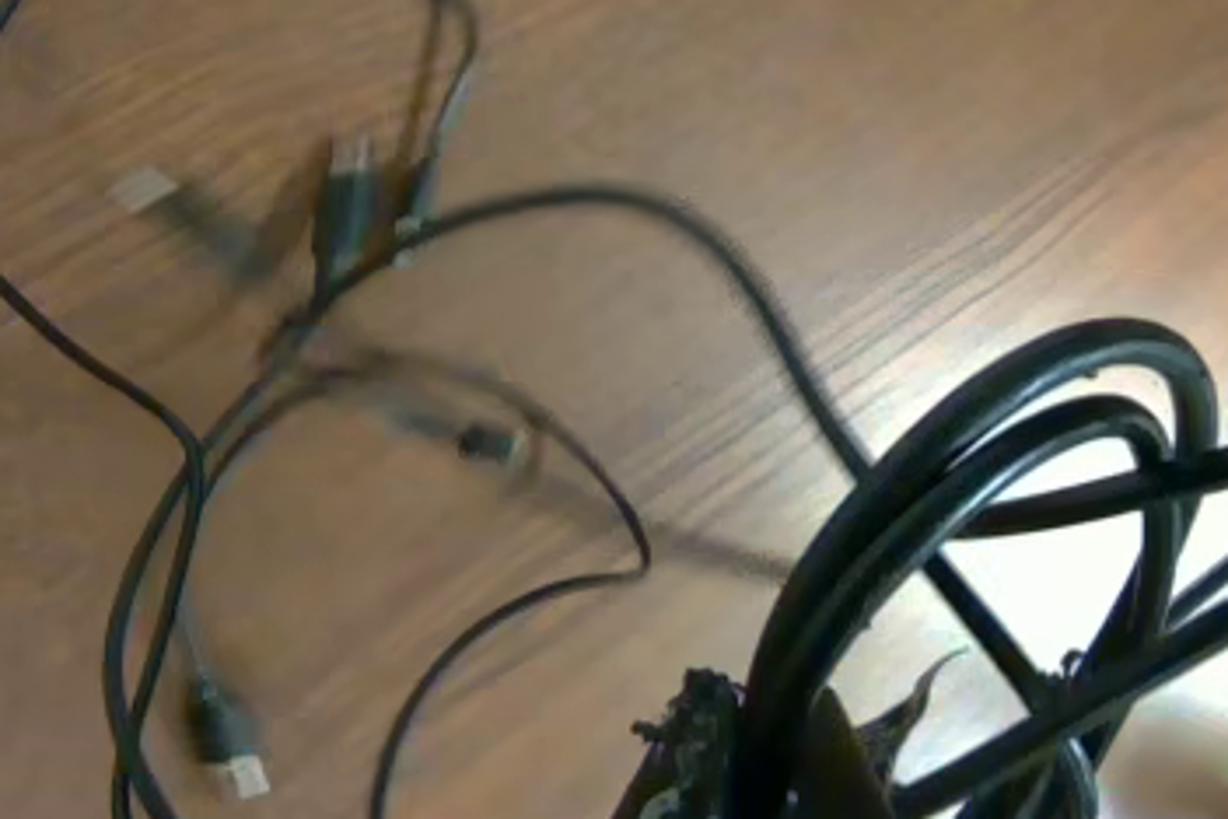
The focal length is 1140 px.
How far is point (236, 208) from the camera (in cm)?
33.3
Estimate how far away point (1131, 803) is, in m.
0.497
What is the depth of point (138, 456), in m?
0.317
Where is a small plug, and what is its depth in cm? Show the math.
Location: (222, 726)
Opposite edges: (209, 678), (238, 800)
Size in pixels = √((238 - 209)² + (800 - 678)²) = 125 px
True size ≈ 3.7 cm
Distance = focal length · true size / size in pixels = 1140 · 3.7 / 125 = 33.7 cm
